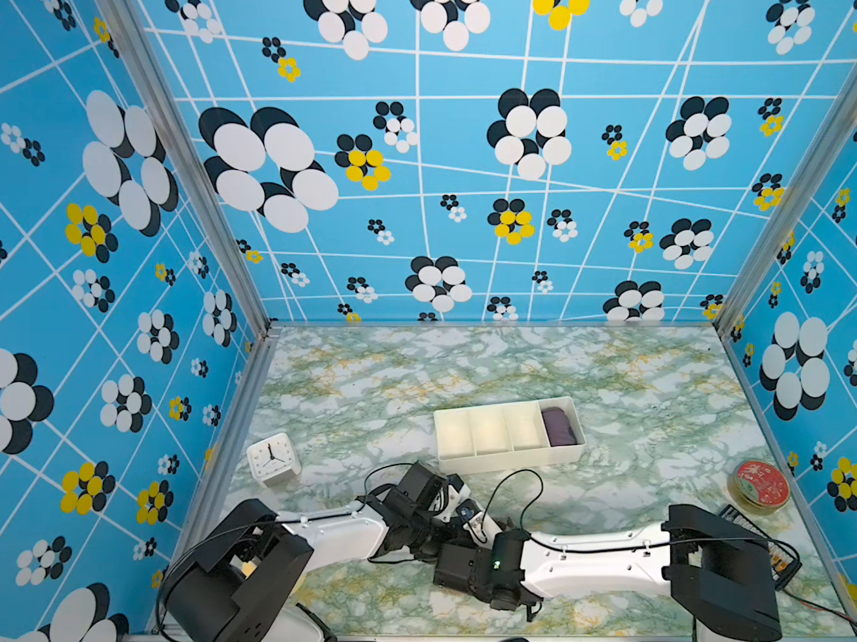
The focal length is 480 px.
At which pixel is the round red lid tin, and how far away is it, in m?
(756, 487), 0.903 m
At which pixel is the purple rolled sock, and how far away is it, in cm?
(558, 427), 97.0 cm
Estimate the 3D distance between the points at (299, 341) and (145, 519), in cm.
50.9
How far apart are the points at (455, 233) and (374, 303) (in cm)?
28.6
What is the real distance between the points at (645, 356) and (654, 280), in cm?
18.7
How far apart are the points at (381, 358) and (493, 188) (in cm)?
46.3
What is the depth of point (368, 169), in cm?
95.9
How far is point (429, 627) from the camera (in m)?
0.80
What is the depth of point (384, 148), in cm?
92.4
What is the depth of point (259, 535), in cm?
50.2
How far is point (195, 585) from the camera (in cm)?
45.2
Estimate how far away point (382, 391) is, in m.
1.10
